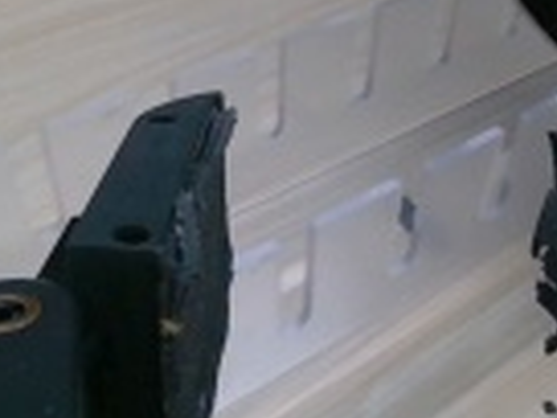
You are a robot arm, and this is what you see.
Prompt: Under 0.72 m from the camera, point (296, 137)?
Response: yes

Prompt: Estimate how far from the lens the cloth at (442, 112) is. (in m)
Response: No cloth in view, so I can't say.

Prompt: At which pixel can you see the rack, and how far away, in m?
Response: (354, 124), 0.313 m

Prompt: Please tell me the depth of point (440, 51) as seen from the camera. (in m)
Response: ~0.319 m

